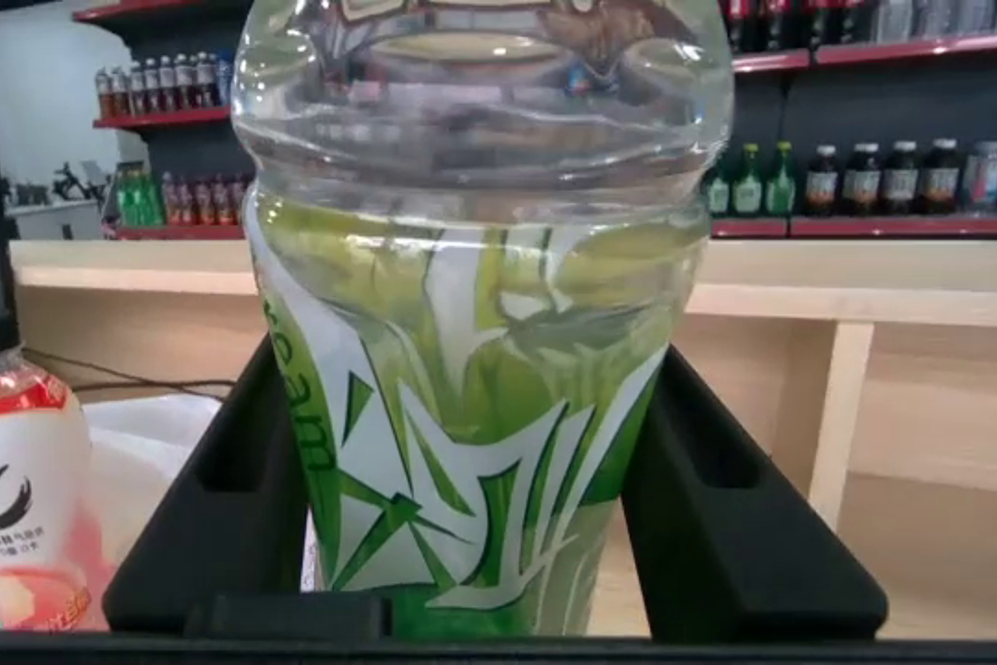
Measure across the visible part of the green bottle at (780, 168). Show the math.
Real span ≈ 19.7 cm
Opposite edges: (780, 143), (780, 215)
Span in pixels = 215 − 143 = 72 px
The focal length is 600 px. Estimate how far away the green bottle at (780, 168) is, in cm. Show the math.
Depth = focal length × real span / span in pixels = 600 × 19.7 / 72 = 164.2 cm
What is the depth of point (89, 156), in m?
3.294
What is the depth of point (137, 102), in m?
2.100
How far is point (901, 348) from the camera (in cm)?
42.4
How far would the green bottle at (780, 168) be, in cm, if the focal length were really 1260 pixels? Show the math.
Depth = focal length × real span / span in pixels = 1260 × 19.7 / 72 = 344.8 cm
